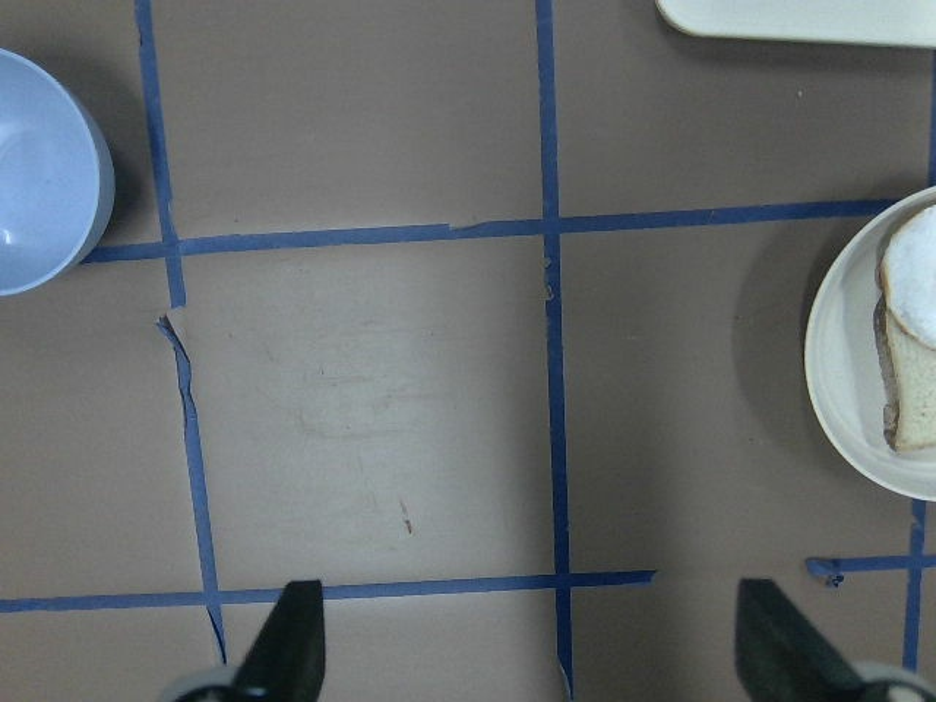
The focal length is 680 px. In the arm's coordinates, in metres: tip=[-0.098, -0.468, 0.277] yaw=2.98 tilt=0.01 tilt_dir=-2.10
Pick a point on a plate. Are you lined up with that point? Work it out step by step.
Plate: at (843, 372)
Spot straight below the gripper: (493, 395)
Offset right in the picture ≈ 0.223 m
Offset up in the picture ≈ 0.012 m
Picture right, in the arm's axes = (cos(yaw), sin(yaw)) = (cos(2.98), sin(2.98)) = (-0.987, 0.161)
Picture up, in the arm's axes = (-sin(yaw), cos(yaw)) = (-0.161, -0.987)
Move = offset right × picture right + offset up × picture up = 0.223 × (-0.987, 0.161) + 0.012 × (-0.161, -0.987) = (-0.222, 0.024) m
Target = tip + move = (-0.098, -0.468) + (-0.222, 0.024) = (-0.320, -0.444) m
Length of the move = √((-0.222)² + 0.024²) = 0.223 m
Lined up (within 0.02 m)? 0.223 ≥ 0.02, so no
